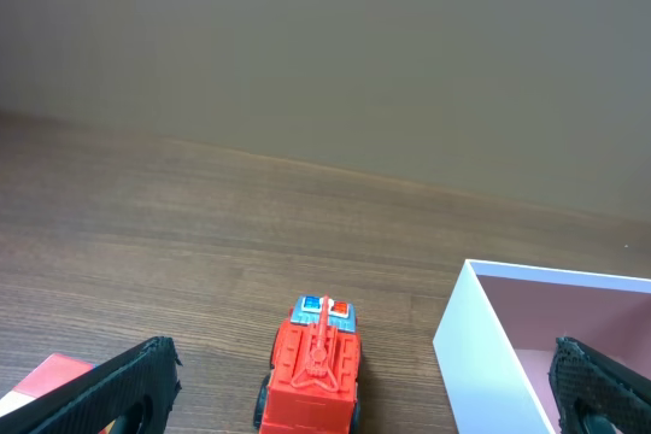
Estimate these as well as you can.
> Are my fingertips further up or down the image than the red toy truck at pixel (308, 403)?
In the image, the fingertips appear further up.
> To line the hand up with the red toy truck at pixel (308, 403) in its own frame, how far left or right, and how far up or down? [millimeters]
The alignment correction needed for the red toy truck at pixel (308, 403) in the gripper frame is 29 mm to the left and 102 mm down.
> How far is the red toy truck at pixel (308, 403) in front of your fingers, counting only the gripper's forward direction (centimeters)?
6.7 cm ahead.
